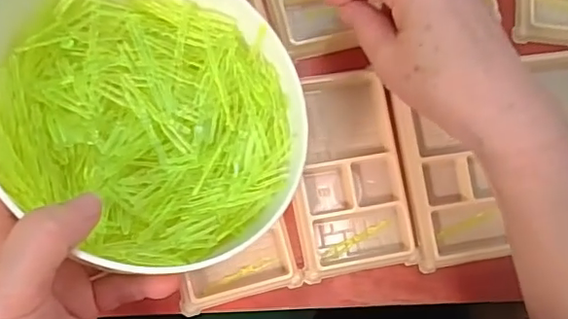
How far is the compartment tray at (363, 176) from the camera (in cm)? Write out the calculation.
Opposite edges: (326, 76), (362, 270)
Real span ≈ 13.5 cm
Apparent span = √((362 − 326)² + (270 − 76)²) = 197 px
Focal length ≈ 560 px
Depth = focal length × real span ÷ apparent span = 560 × 13.5 ÷ 197 = 38.4 cm
